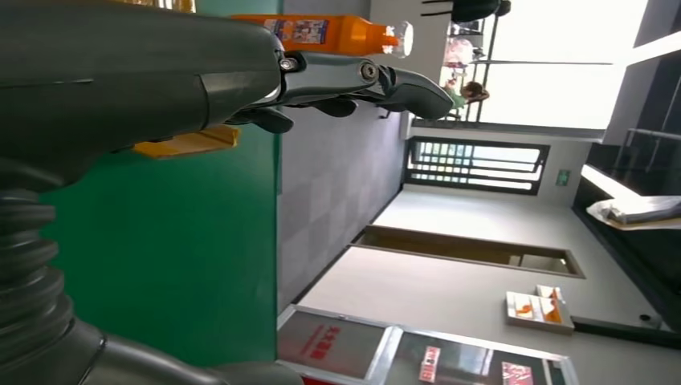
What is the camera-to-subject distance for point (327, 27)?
60.4 centimetres
